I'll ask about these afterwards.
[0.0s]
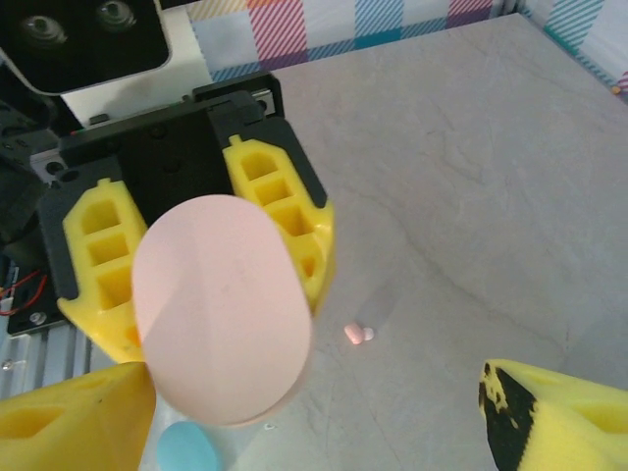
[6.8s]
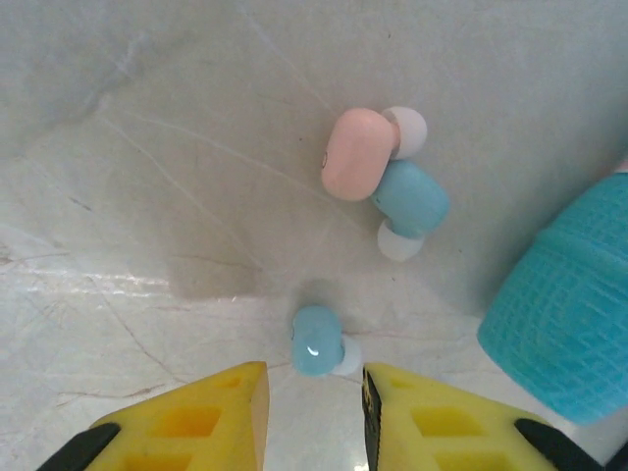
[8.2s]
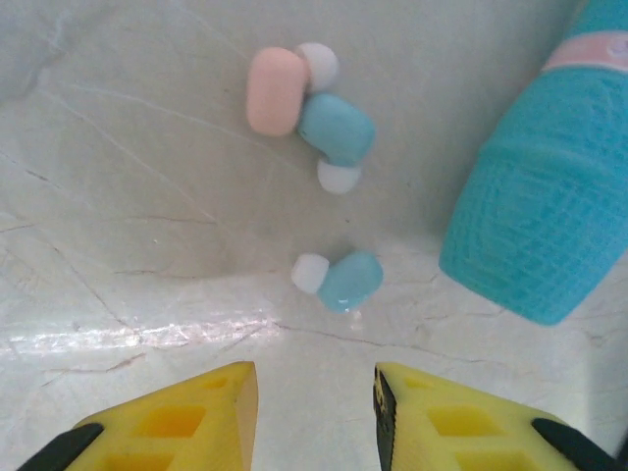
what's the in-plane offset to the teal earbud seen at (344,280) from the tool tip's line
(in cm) Right: 0.9 cm / up: 0.9 cm.
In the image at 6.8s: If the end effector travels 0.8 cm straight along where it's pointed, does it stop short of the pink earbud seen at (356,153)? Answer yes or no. Yes.
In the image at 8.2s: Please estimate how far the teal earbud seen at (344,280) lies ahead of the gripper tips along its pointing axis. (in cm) 3.1 cm.
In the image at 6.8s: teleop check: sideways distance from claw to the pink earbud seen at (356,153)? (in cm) Right: 0.9 cm.
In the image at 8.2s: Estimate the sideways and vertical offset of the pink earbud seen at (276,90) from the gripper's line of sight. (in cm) Left: 1.0 cm / up: 6.3 cm.
